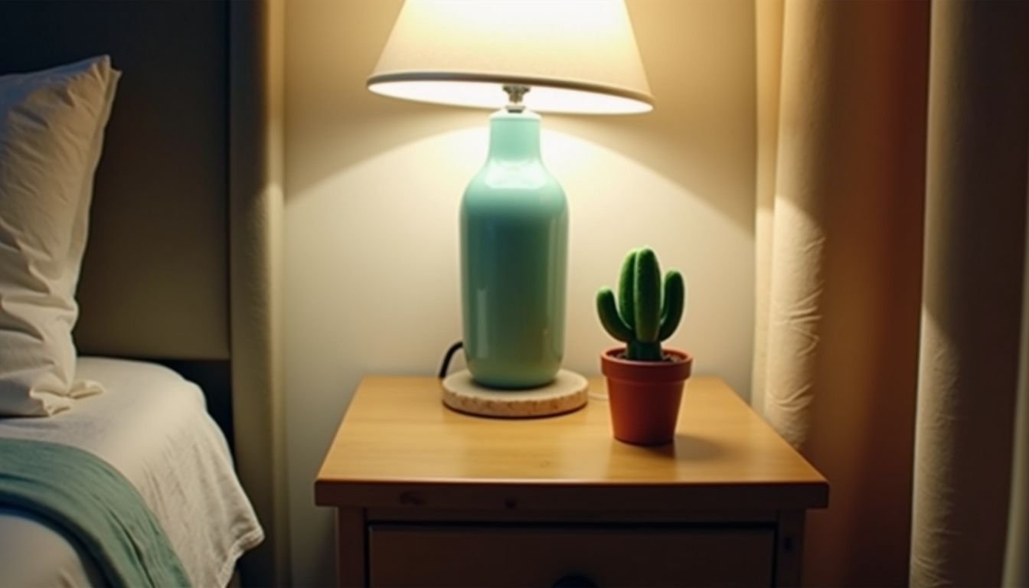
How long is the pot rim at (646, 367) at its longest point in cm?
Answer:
9 cm
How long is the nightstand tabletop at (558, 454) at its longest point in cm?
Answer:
48 cm
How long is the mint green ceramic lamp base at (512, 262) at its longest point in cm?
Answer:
29 cm
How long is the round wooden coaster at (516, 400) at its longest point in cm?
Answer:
15 cm
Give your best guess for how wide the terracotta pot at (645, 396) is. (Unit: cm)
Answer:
8 cm
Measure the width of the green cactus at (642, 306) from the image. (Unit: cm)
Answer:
8 cm
